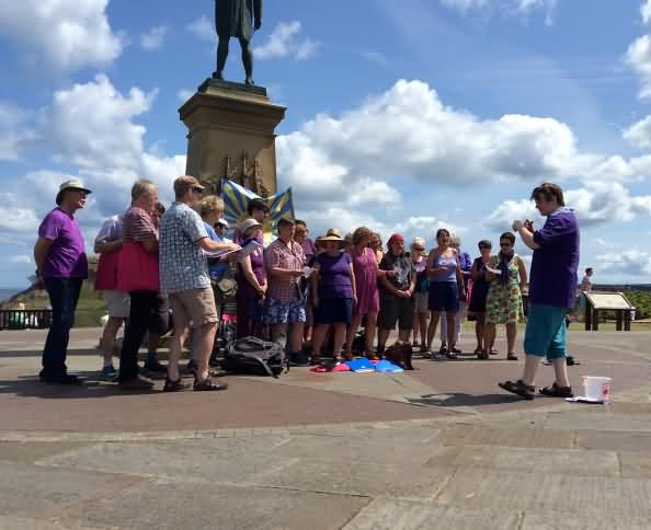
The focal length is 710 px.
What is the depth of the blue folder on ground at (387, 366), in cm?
774.6
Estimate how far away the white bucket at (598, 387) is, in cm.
575.0
